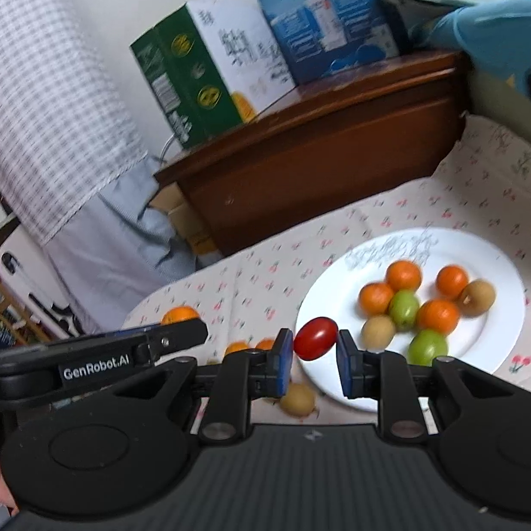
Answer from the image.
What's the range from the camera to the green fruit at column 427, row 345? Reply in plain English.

Estimated at 0.209 metres.

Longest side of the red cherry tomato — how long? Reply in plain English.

That's around 0.023 metres.

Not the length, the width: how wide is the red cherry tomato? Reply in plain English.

Around 0.016 metres across.

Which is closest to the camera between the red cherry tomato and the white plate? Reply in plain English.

That's the red cherry tomato.

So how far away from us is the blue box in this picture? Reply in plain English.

Estimated at 0.487 metres.

